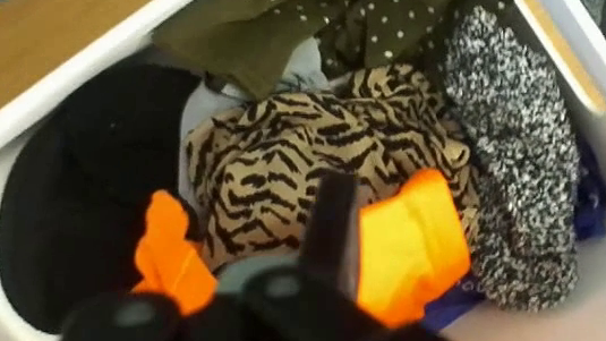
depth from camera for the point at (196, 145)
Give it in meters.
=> ~0.491 m
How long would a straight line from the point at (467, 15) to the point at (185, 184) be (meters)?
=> ~0.192 m
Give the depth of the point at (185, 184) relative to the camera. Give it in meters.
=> ~0.505 m
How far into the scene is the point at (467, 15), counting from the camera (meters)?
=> ~0.448 m
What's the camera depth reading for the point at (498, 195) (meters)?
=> ~0.493 m
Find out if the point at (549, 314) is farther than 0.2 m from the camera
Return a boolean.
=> True
